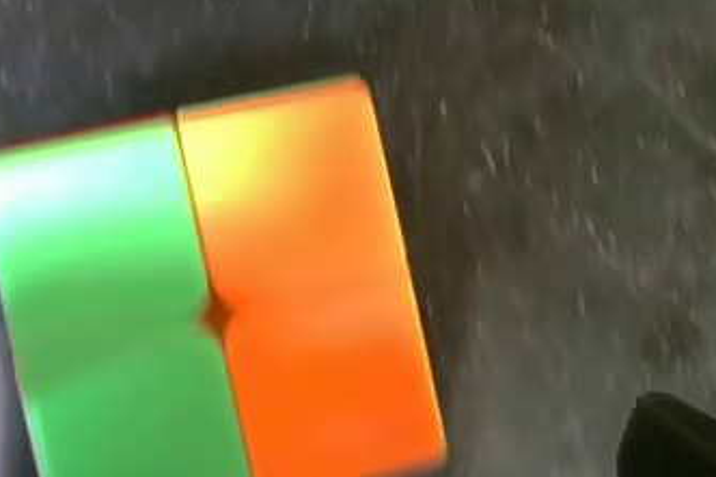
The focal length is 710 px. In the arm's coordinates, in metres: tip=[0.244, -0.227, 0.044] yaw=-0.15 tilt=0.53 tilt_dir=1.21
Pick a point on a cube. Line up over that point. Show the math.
Cube: pixel (203, 316)
Spot straight below the gripper: (281, 379)
Gap right in the picture ~ -0.012 m
Gap up in the picture ~ 0.010 m
Picture right, in the arm's axes = (cos(yaw), sin(yaw)) = (cos(-0.15), sin(-0.15)) = (0.989, -0.149)
Picture up, in the arm's axes = (-sin(yaw), cos(yaw)) = (0.149, 0.989)
Move = gap right * picture right + gap up * picture up = -0.012 * (0.989, -0.149) + 0.010 * (0.149, 0.989) = (-0.010, 0.012) m
Target = tip + move = (0.244, -0.227) + (-0.010, 0.012) = (0.234, -0.215) m
Distance to move = sqrt((-0.010)**2 + 0.012**2) = 0.016 m
Lined up before the move (within 0.02 m)? 0.016 < 0.02, so yes
